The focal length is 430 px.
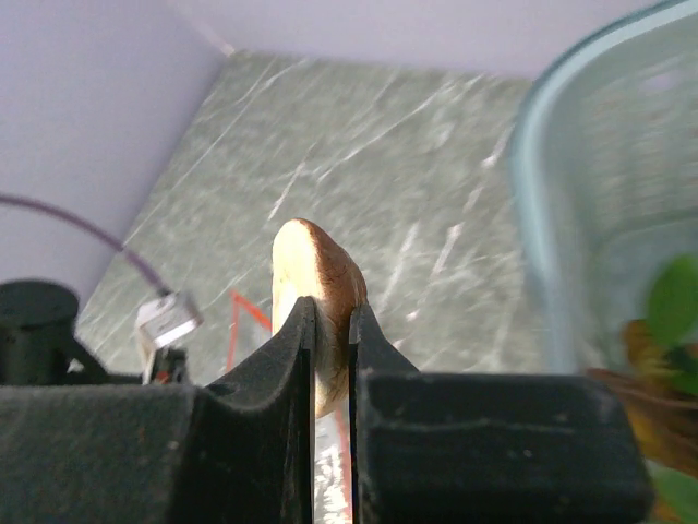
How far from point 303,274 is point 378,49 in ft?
1.387

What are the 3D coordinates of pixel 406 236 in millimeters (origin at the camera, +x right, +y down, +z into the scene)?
(47, -22, 410)

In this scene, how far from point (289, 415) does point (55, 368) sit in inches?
12.41

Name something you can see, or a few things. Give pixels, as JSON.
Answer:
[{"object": "teal mesh basket", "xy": [542, 207]}]

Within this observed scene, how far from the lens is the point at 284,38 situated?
1.920ft

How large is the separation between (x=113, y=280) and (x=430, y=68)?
0.538 metres

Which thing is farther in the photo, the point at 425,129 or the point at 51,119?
the point at 51,119

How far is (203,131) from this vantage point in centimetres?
65.7

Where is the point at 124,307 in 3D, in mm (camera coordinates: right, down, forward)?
(-330, 69, 605)

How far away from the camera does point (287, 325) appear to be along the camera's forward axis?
0.118 m

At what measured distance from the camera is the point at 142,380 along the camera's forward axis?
1.159 feet

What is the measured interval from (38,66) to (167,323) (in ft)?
1.492

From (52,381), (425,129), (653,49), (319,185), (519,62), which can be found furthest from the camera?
(319,185)

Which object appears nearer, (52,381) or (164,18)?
(52,381)

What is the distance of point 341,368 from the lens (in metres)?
0.133

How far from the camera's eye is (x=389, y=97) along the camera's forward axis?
0.483 m

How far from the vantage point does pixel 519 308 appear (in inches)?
13.18

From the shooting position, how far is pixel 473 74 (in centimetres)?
43.4
